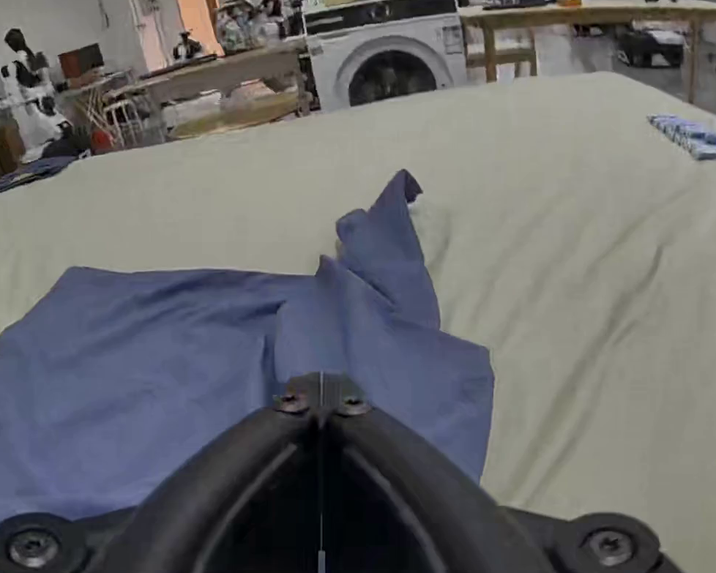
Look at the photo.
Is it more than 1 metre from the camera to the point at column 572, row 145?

no

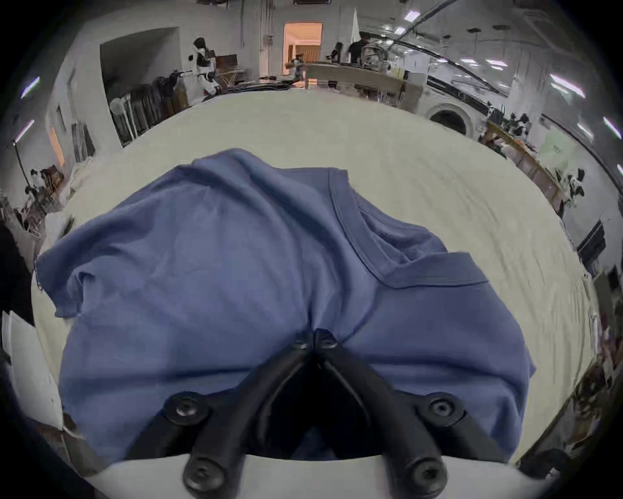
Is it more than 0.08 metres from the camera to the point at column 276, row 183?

yes

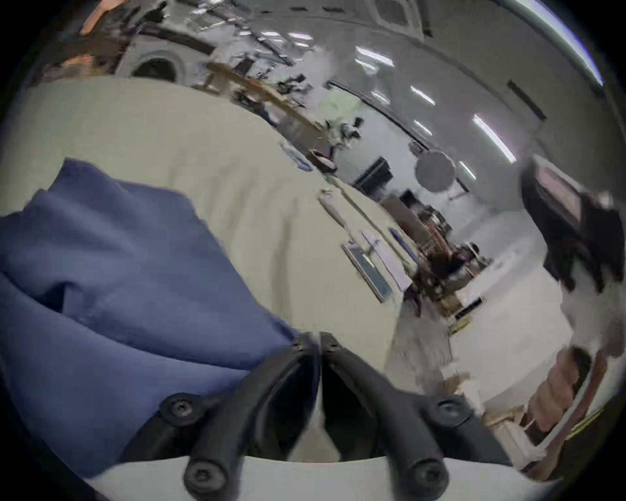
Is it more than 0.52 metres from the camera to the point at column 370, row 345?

no

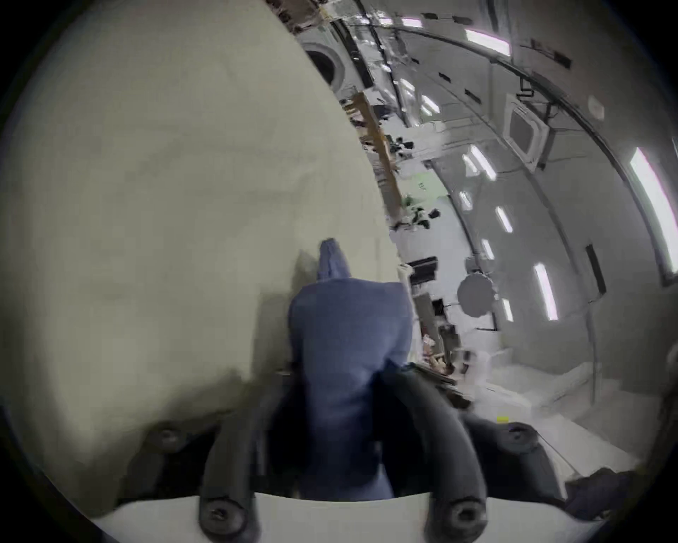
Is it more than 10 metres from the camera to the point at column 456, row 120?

no

